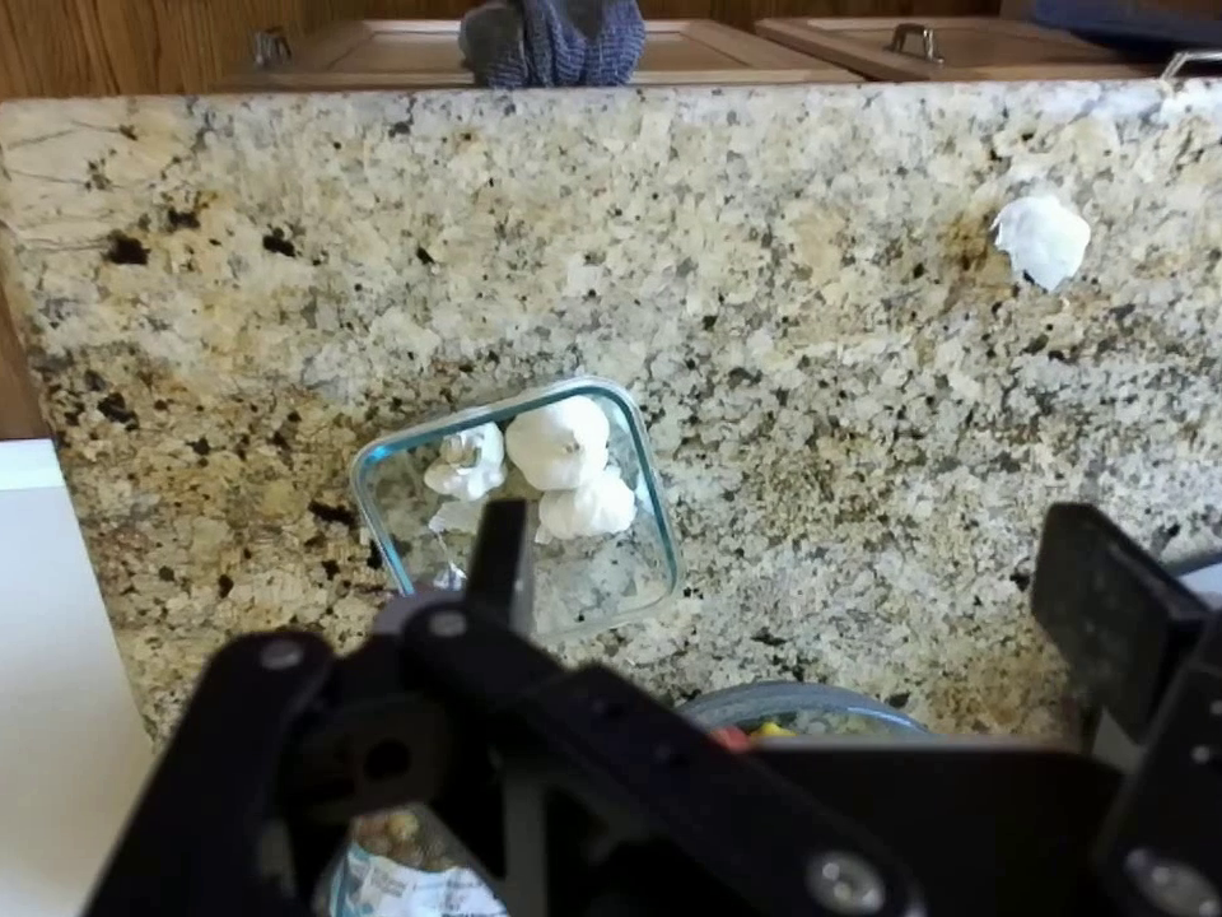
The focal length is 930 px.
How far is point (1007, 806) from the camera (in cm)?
8.8
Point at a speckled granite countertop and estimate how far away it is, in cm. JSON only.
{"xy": [849, 382], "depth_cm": 58.5}
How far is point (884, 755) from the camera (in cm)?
9.6
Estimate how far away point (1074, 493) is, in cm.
64.5
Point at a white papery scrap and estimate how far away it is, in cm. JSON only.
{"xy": [1044, 241], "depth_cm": 54.3}
